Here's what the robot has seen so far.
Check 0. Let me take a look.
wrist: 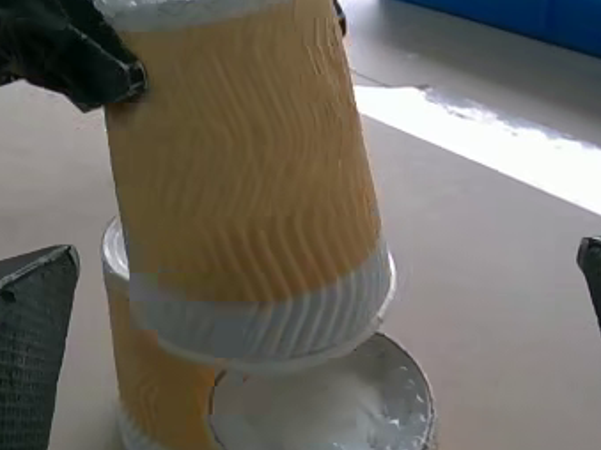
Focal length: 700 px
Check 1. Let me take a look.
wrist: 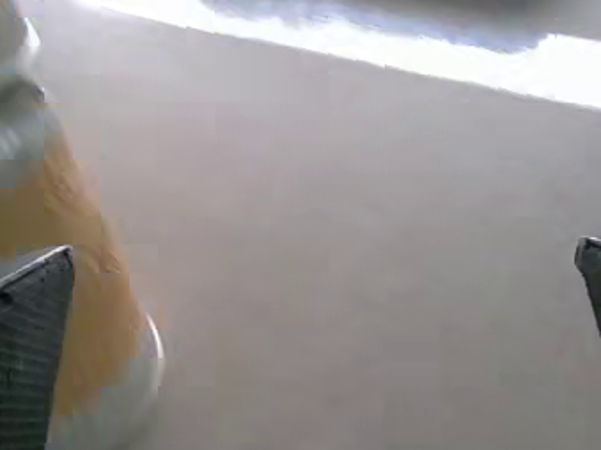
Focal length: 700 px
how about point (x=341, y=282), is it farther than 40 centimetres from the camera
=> no
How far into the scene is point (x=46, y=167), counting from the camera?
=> 15.1 centimetres
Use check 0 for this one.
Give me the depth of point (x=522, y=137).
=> 40.5 centimetres
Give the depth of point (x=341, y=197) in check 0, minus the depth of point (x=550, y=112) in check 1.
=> -13.3 centimetres
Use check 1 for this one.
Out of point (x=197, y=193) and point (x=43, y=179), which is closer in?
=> point (x=43, y=179)
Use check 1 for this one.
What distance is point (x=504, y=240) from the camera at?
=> 23.2 centimetres
